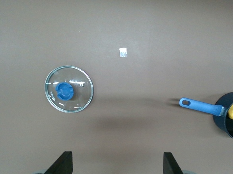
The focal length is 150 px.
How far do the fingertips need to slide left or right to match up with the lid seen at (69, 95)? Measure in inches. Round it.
7 in left
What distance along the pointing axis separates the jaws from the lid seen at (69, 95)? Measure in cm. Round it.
35 cm
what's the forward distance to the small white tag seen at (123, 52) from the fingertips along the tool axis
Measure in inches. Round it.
15 in
